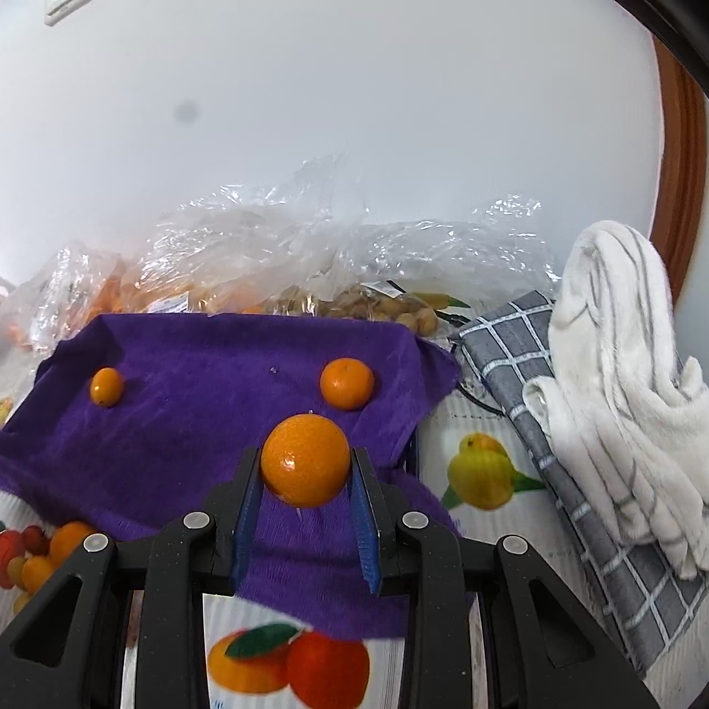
* **the large orange seen at (306, 454) width, estimated:** 29 mm
* **the large orange seen at (306, 454) camera range:** 102 mm
* **depth to the purple towel seen at (209, 385):** 280 mm
